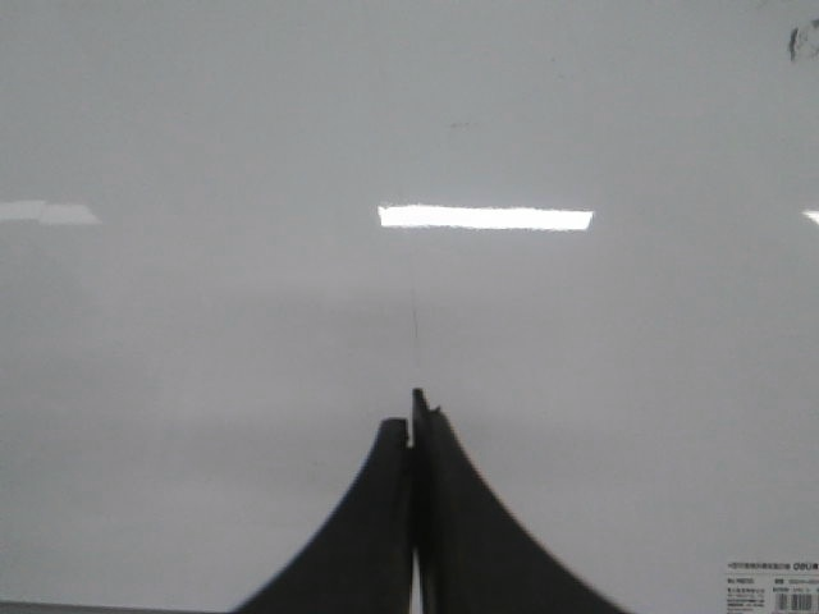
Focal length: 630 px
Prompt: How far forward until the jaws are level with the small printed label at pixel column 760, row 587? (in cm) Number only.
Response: 14.5

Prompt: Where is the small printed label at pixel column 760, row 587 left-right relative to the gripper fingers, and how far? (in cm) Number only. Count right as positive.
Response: 17.1

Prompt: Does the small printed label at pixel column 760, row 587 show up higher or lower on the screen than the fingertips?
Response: lower

